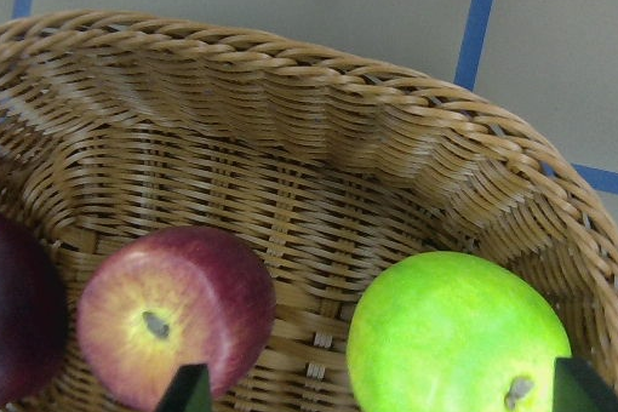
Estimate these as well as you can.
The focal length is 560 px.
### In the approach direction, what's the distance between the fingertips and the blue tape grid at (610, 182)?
4.2 in

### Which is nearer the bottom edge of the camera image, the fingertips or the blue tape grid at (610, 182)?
The fingertips

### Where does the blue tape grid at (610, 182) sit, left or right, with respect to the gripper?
Right

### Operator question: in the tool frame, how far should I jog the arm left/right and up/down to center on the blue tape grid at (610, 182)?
4.5 in to the right, 1.6 in up

